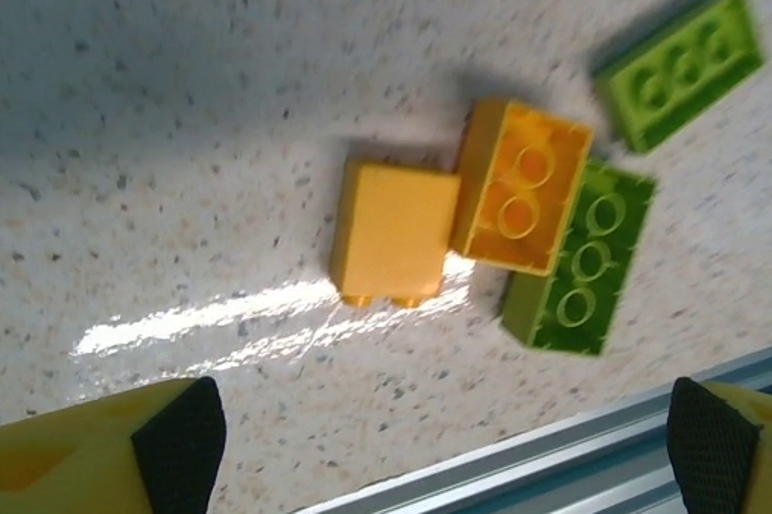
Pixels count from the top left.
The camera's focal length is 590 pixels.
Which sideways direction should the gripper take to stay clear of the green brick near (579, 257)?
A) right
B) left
B

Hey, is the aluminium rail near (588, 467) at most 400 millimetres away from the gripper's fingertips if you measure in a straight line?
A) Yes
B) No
A

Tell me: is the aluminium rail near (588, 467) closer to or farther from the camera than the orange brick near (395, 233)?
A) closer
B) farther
B

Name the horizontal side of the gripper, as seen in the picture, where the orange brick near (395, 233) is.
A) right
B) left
B

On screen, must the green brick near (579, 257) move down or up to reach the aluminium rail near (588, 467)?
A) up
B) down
B

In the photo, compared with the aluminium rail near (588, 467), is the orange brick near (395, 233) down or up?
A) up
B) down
A

